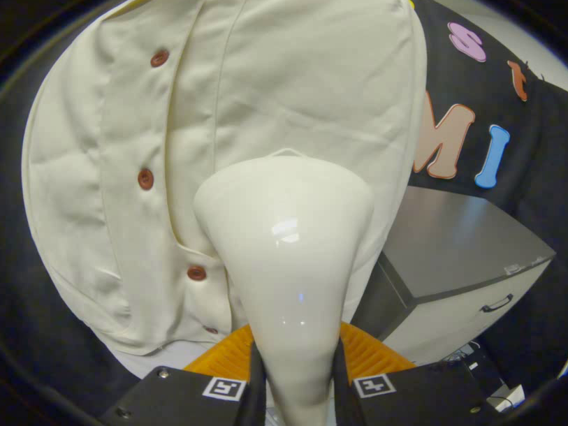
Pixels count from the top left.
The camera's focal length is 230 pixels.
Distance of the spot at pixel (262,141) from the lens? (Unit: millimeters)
~133 mm.
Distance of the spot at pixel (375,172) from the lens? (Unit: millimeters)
~145 mm.
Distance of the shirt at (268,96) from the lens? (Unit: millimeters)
~122 mm.
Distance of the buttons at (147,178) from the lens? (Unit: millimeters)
~132 mm.
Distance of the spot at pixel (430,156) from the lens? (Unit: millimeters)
~571 mm.
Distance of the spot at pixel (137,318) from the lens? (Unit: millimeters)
~178 mm.
